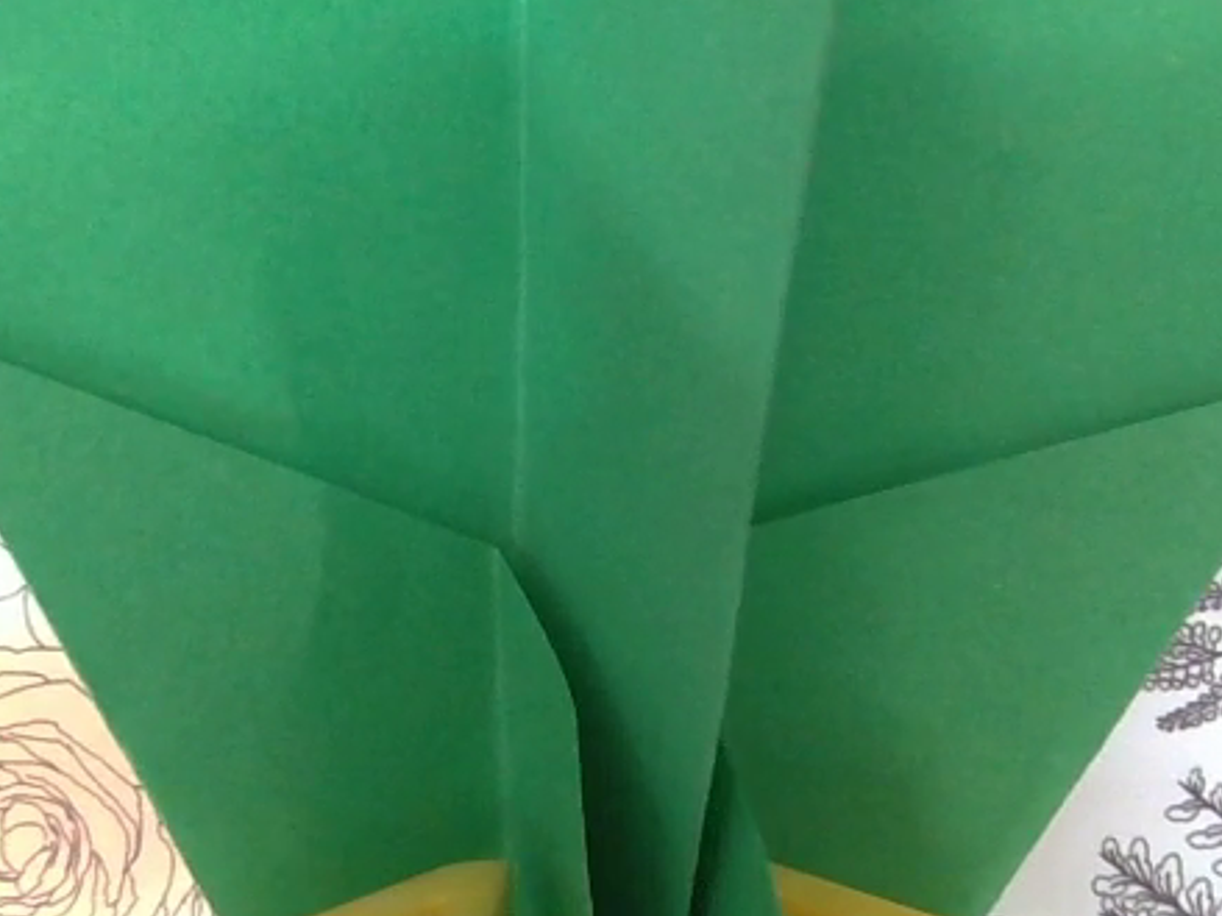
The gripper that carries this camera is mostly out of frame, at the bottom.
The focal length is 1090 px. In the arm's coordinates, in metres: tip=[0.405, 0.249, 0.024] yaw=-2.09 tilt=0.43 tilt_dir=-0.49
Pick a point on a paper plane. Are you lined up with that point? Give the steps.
Paper plane: pixel (611, 302)
Spot straight below the gripper: (603, 909)
Error right in the image: about 0.002 m
Error up in the image: about 0.049 m
Image right, in the arm's axes = (cos(yaw), sin(yaw)) = (cos(-2.09), sin(-2.09)) = (-0.496, -0.868)
Image up, in the arm's axes = (-sin(yaw), cos(yaw)) = (0.868, -0.496)
Move = error right * image right + error up * image up = 0.002 * (-0.496, -0.868) + 0.049 * (0.868, -0.496) = (0.042, -0.026) m
Goal = tip + move = (0.405, 0.249) + (0.042, -0.026) = (0.447, 0.223) m
Length of the move = sqrt(0.042^2 + (-0.026)^2) = 0.049 m
Lined up (within 0.02 m)? 0.049 >= 0.02, so no
